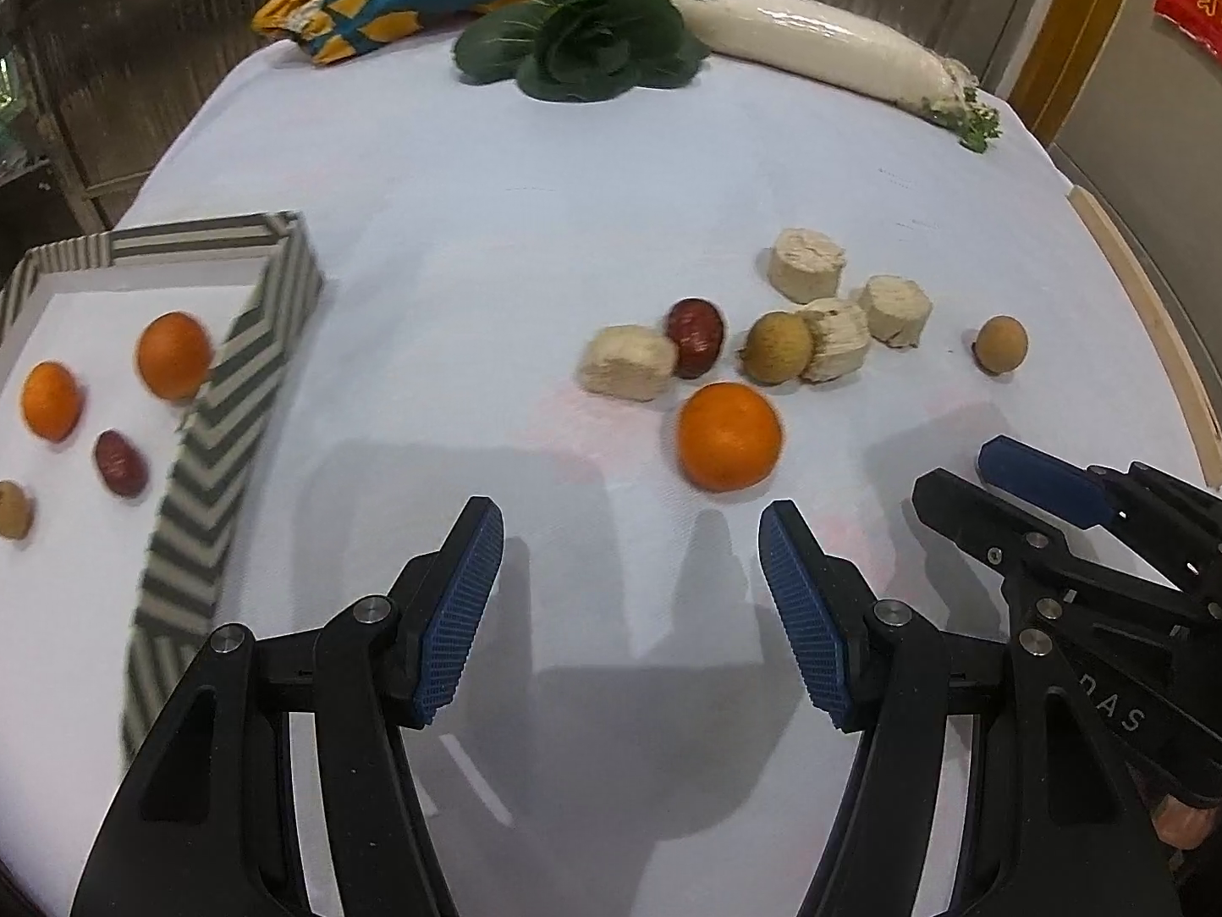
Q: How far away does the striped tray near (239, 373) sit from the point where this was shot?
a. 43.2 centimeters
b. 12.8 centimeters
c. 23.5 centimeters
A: b.
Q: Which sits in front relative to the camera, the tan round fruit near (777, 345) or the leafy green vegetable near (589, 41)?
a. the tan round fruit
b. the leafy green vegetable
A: a.
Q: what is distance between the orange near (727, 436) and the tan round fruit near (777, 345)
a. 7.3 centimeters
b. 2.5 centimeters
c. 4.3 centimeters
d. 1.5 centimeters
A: c.
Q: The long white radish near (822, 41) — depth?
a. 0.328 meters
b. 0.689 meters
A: a.
